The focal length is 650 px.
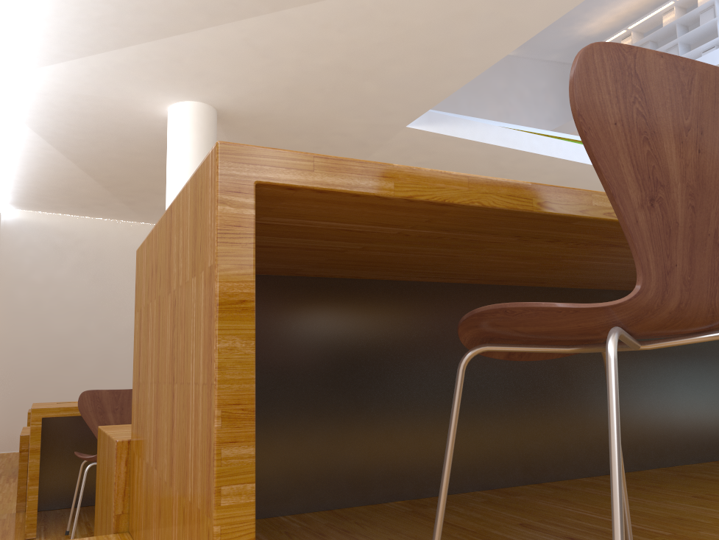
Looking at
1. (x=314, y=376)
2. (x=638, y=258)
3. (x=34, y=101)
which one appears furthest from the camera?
(x=34, y=101)

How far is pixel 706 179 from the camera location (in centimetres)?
80

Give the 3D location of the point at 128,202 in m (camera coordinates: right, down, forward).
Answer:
(-3.04, -0.88, 8.61)

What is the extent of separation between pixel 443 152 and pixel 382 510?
19.6 ft

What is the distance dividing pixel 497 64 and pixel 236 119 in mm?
8554

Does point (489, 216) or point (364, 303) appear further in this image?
point (364, 303)

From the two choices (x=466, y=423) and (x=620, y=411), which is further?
(x=620, y=411)

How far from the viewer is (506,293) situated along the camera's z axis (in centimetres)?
187

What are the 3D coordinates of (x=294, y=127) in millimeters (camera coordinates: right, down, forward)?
(-629, -1387, 6347)

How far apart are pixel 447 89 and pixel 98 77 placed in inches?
115

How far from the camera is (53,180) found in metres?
7.64

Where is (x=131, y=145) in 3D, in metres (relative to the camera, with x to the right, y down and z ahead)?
(-2.30, -1.26, 6.62)

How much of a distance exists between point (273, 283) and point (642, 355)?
1.24 meters

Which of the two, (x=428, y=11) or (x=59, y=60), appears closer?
(x=428, y=11)

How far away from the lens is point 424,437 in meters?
1.69

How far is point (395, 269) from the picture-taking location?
1.53 meters

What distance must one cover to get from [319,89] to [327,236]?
4736 millimetres

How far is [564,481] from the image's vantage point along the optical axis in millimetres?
1843

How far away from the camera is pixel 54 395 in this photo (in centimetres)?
883

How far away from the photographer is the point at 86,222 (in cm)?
934

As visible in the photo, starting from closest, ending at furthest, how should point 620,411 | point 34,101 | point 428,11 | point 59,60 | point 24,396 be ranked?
point 620,411, point 428,11, point 59,60, point 34,101, point 24,396

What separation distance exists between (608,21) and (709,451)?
12.0 meters

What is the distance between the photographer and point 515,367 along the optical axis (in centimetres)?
184
